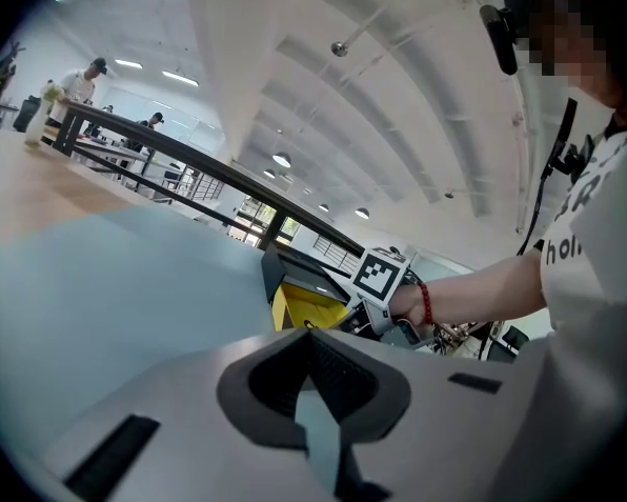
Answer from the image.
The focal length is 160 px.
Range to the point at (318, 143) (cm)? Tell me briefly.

The camera depth at the point at (318, 143) is 405.2 cm.

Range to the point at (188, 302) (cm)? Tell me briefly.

The camera depth at the point at (188, 302) is 19.5 cm.

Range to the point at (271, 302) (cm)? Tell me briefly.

The camera depth at the point at (271, 302) is 31.0 cm.

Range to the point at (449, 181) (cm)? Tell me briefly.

The camera depth at the point at (449, 181) is 302.9 cm.

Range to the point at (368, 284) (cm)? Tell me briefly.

The camera depth at the point at (368, 284) is 21.5 cm.

